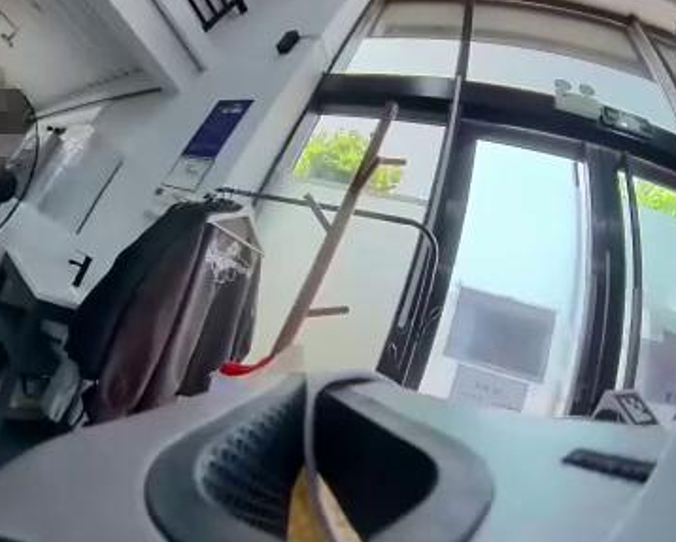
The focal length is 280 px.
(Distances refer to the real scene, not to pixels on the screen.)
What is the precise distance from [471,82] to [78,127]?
2.627 m

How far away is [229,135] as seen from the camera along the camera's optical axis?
1.363 metres

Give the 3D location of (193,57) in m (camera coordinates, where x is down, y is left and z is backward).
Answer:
(-1.676, 1.111, -1.699)

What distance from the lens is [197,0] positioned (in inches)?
64.93

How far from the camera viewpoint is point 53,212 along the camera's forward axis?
1.282 metres

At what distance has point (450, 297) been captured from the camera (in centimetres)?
120.2

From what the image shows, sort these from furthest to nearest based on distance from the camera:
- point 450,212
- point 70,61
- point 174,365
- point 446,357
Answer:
point 70,61, point 450,212, point 446,357, point 174,365

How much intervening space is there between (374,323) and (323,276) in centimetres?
73.6

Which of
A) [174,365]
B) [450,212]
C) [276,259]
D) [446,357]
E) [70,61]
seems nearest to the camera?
[174,365]

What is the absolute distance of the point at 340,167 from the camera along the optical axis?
5.188 ft

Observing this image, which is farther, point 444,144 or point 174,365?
point 444,144

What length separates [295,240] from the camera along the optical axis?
4.840 ft

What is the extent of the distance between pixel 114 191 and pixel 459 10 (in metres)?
3.398

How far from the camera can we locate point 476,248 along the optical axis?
4.087 ft

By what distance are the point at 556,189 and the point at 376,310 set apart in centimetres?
109.0

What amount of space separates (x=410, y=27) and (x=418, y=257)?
2372 millimetres

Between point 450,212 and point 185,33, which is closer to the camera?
point 450,212

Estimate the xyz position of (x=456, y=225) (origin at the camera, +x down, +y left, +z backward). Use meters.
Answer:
(-0.199, -0.542, -1.264)

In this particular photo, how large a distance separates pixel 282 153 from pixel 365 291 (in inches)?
37.06

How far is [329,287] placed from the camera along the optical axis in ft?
4.428

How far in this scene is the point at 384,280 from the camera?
51.51 inches

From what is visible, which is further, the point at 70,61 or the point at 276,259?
the point at 70,61

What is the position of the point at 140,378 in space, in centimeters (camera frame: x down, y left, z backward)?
(32.8, 55.8, -69.7)
